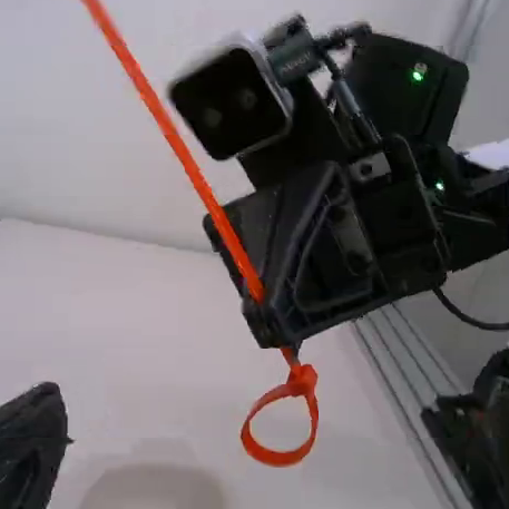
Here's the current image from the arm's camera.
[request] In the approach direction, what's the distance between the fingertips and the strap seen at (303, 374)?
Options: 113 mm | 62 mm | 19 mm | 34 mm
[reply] 34 mm
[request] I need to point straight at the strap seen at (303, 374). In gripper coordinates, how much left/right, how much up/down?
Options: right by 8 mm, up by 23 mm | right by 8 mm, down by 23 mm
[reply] right by 8 mm, down by 23 mm
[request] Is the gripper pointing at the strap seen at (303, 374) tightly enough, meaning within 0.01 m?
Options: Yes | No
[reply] No
